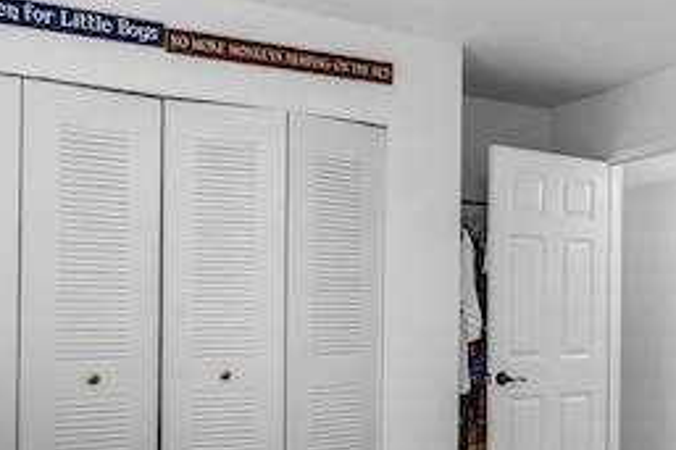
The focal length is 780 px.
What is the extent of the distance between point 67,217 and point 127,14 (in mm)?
864

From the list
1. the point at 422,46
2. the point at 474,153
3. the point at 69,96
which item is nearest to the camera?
the point at 69,96

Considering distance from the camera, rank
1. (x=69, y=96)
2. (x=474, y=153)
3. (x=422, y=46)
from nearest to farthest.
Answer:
(x=69, y=96)
(x=422, y=46)
(x=474, y=153)

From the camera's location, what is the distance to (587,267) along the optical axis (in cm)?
427

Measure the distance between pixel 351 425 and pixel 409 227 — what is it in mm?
982

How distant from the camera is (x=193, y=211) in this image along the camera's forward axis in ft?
11.2

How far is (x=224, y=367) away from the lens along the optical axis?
11.1 ft

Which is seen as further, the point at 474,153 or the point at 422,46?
the point at 474,153

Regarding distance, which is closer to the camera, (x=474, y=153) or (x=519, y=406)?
(x=519, y=406)

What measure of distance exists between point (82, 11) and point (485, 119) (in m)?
2.48

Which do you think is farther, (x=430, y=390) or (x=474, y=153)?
(x=474, y=153)

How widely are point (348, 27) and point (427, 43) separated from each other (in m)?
0.41

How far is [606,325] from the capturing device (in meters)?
4.28

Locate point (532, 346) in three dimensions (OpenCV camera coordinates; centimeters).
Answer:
(106, 66, 403)

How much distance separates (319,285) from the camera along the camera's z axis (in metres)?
3.57

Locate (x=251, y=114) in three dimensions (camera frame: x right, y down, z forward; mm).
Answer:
(-350, -462, 3528)

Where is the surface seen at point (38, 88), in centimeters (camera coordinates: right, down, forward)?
(-111, -50, 325)

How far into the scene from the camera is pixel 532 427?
3.97m

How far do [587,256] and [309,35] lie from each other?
194 cm

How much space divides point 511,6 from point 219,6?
4.12 ft

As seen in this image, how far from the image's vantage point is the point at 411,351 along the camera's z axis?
3706 millimetres

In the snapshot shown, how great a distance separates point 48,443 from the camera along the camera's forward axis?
10.2 ft

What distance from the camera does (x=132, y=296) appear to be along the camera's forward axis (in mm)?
3278
